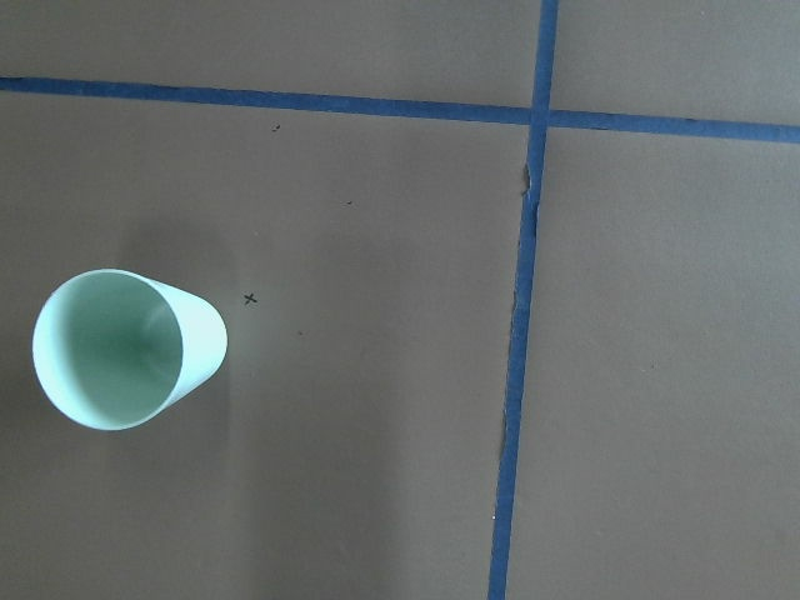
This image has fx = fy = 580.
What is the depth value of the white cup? approx. 33.3cm
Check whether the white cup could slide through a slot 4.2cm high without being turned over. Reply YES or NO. NO
